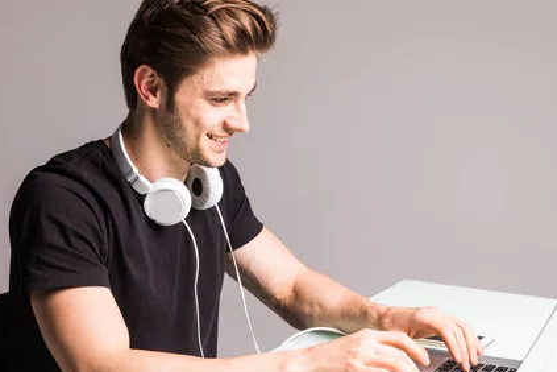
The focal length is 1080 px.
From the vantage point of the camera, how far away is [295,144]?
395 cm

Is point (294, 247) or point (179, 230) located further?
point (294, 247)

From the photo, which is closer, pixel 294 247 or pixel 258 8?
pixel 258 8

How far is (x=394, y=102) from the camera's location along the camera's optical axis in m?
3.83

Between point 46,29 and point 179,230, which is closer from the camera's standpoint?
point 179,230

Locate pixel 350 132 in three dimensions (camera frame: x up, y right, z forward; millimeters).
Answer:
(192, 260, 3898)

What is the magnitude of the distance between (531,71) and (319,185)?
85 centimetres

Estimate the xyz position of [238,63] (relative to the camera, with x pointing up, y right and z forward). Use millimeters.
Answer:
(211, -68, 1876)

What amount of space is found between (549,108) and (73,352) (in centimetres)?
249

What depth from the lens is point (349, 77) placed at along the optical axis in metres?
3.86

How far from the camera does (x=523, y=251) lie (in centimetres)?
380

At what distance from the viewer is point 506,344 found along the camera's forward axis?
191 centimetres

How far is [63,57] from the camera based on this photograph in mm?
4162

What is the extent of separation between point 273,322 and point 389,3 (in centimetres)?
124

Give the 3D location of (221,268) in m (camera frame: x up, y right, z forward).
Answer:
(-0.16, -0.11, 2.08)

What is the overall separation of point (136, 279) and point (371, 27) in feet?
7.06

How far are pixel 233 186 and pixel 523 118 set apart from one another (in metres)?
1.81

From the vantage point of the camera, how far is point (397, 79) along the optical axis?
3815 mm

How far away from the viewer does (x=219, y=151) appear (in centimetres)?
190

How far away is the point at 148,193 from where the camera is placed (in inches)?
73.5

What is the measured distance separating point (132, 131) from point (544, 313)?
878 mm
